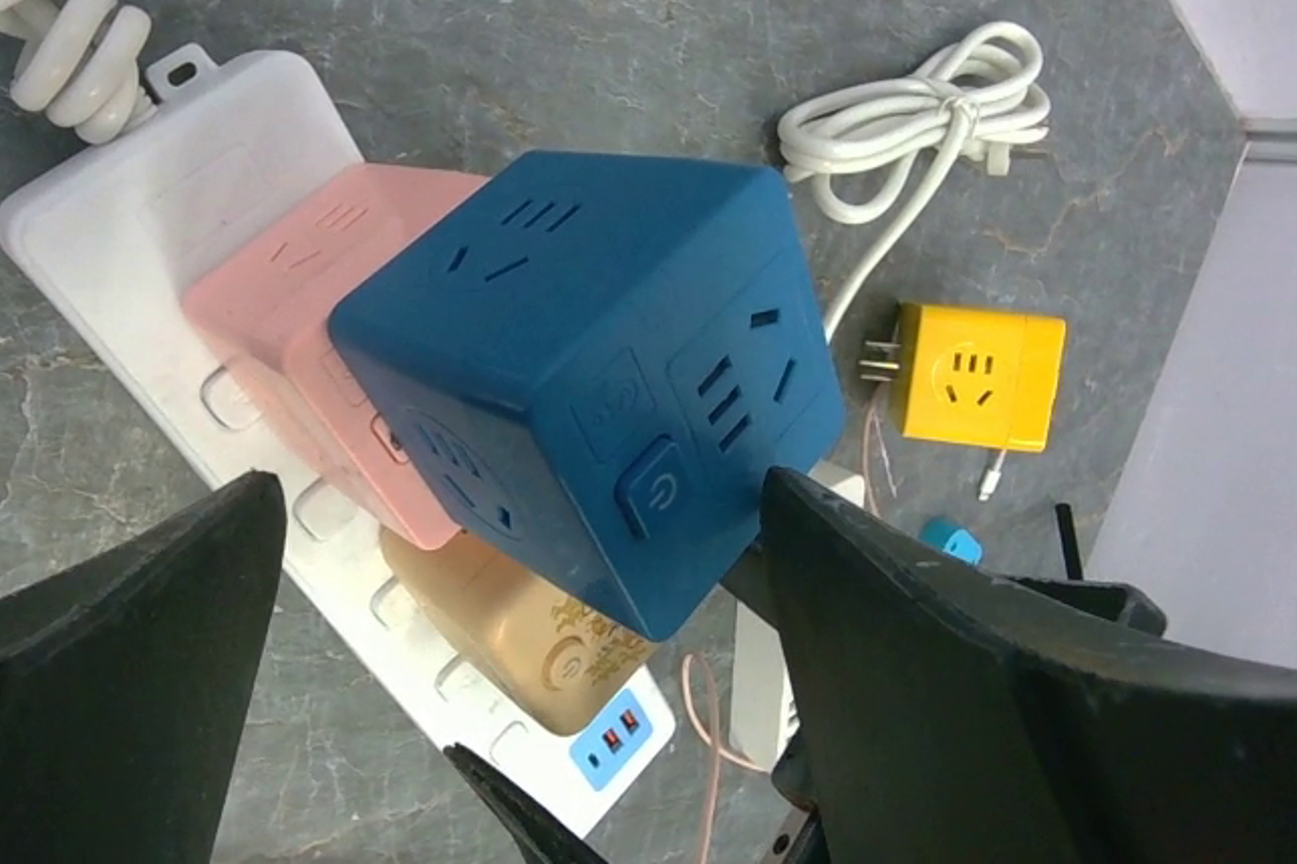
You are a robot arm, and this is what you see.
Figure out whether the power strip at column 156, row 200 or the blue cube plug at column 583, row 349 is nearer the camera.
the blue cube plug
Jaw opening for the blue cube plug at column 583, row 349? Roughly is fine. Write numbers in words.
seventy-two millimetres
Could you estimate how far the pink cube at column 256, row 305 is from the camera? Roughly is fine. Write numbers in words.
one hundred seventy-five millimetres
